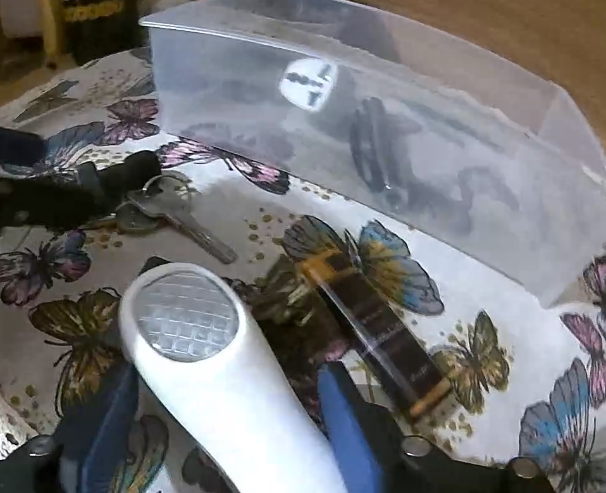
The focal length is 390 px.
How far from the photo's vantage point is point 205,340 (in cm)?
10.4

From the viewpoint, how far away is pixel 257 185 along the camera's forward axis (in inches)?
7.82

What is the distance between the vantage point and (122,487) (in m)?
0.094

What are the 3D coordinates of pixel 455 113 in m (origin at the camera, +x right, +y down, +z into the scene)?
(0.065, -0.054, 0.147)

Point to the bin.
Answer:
[584, 173]

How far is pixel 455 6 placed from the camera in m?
0.315

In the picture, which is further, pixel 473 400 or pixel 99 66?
pixel 99 66

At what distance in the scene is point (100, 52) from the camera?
294mm

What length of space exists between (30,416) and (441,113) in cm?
19.4

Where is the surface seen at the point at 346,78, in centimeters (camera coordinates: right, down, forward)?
(2.1, -7.2, 15.7)

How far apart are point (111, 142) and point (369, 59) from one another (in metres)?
0.225

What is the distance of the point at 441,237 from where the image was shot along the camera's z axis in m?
0.194

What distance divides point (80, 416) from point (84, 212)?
0.100m

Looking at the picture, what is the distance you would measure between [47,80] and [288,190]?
0.884 ft

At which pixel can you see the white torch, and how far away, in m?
(236, 395), 0.097 m

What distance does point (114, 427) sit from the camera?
0.076m

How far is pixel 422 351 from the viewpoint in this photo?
139mm

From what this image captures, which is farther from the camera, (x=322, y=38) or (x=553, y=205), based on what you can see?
(x=322, y=38)

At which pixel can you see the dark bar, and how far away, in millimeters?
(376, 325), 143 millimeters

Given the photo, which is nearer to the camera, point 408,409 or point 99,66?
point 408,409
